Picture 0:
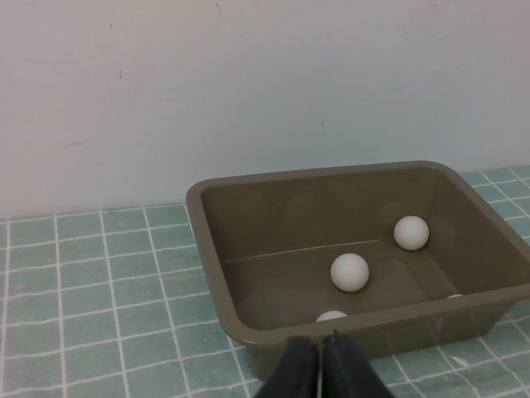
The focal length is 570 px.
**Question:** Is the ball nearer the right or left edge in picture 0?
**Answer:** right

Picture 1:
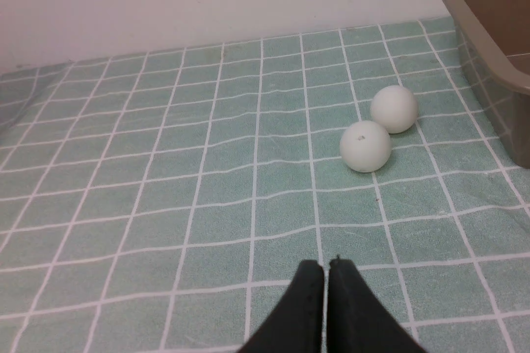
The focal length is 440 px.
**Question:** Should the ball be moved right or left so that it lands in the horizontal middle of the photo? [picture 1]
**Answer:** left

